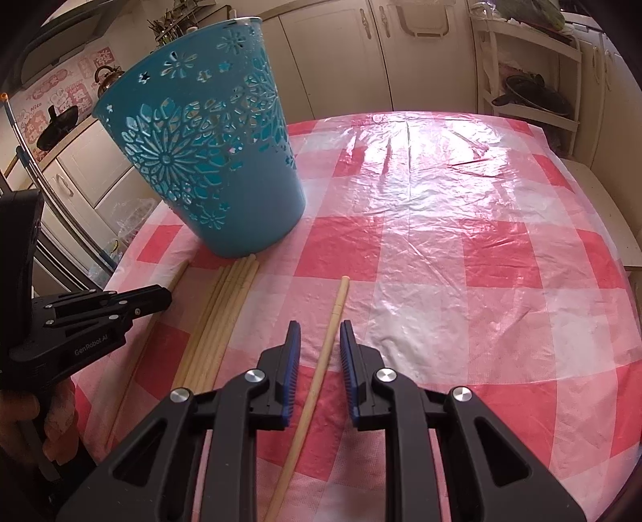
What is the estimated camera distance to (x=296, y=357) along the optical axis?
0.103 m

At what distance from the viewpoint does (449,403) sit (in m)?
0.063

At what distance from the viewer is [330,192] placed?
211 millimetres

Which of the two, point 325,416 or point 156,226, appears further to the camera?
point 156,226

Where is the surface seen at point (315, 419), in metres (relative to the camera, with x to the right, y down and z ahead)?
(-0.003, 0.074, 0.106)

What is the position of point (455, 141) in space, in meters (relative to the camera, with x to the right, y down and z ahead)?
(0.146, -0.139, 0.215)

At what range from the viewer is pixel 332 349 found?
128 millimetres

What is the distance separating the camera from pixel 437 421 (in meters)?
0.062

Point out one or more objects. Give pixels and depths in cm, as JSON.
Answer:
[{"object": "pink-and-white checked tabletop", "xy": [441, 249], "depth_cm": 14.6}]

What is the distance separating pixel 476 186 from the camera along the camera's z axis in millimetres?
170

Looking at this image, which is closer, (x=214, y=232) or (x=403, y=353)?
(x=403, y=353)

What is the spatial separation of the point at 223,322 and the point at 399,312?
11.3 cm

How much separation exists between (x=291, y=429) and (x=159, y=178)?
6.43 inches

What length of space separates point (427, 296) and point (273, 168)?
126 millimetres

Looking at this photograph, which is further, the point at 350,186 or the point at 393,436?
the point at 350,186

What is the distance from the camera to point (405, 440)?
5.0 centimetres

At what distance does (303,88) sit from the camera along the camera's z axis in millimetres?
888

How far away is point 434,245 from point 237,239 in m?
0.138
